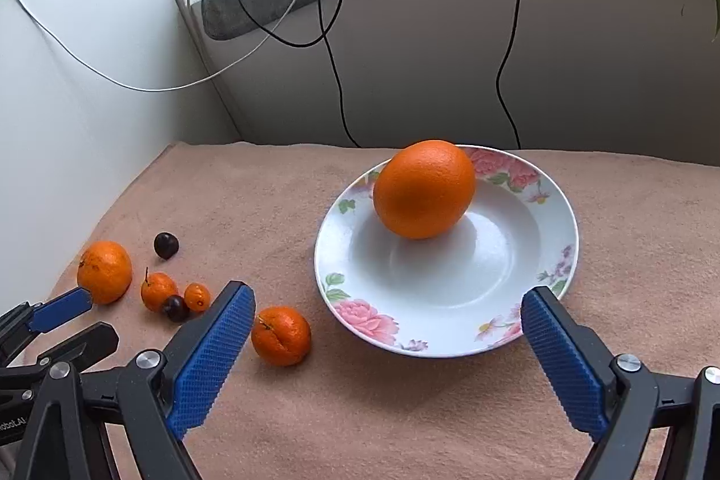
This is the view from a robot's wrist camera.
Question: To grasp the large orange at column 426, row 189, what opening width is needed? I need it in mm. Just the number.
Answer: 75

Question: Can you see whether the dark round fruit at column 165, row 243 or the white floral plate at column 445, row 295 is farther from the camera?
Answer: dark round fruit

